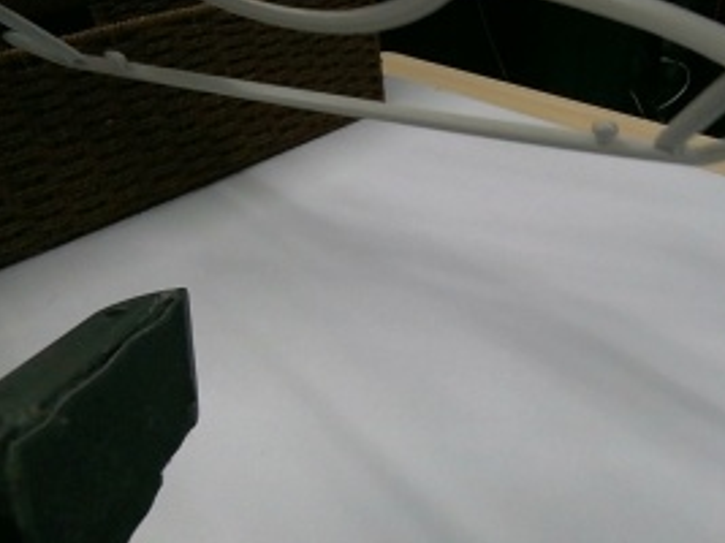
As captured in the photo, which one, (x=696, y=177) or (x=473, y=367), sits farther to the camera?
(x=696, y=177)

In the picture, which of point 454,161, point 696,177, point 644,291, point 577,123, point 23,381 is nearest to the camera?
point 23,381

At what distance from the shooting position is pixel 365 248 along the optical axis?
37.3 centimetres

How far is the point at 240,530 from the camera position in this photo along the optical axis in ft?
0.767

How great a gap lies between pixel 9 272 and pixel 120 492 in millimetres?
387

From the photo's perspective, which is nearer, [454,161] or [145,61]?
[145,61]

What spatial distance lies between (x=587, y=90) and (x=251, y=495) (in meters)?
1.555

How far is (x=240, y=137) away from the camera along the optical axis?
465mm

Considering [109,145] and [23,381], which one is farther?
[109,145]

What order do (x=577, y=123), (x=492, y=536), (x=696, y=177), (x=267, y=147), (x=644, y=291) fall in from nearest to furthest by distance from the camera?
(x=492, y=536)
(x=644, y=291)
(x=696, y=177)
(x=267, y=147)
(x=577, y=123)

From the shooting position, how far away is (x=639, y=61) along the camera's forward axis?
1.492 meters

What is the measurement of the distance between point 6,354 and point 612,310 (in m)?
0.327

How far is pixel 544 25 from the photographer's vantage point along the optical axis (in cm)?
150.7

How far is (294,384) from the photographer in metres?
0.290

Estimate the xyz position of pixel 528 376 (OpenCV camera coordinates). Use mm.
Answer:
(78, 49, 270)

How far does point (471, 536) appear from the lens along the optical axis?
0.706ft

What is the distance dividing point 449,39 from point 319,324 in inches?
57.60

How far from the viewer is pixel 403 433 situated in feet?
0.844

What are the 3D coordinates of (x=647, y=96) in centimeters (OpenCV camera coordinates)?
(80.6, -49.5, 158.2)

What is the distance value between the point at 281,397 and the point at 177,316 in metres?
0.204

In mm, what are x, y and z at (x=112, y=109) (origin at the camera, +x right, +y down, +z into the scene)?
(-163, -107, 405)

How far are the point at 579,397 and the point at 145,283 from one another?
0.264 metres

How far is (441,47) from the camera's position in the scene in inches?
63.09
